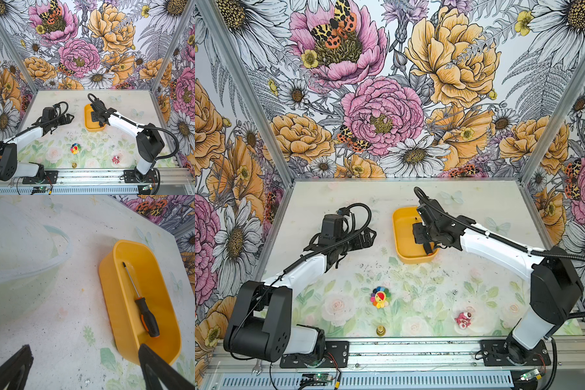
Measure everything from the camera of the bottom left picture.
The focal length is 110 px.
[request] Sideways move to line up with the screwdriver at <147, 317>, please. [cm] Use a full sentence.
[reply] Lining my fingers up with the screwdriver at <147, 317> takes a sideways move of 16.5 cm to the right.
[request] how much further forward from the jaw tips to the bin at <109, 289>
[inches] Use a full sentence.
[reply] The remaining forward travel before the fingers are even with the bin at <109, 289> is 5.8 in.
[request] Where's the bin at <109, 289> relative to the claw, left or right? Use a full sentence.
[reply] To reach the bin at <109, 289>, the hand has to go right.
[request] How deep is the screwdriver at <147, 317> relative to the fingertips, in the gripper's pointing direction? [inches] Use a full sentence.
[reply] Measured along the approach axis, the fingertips are short of the screwdriver at <147, 317> by 6.6 in.
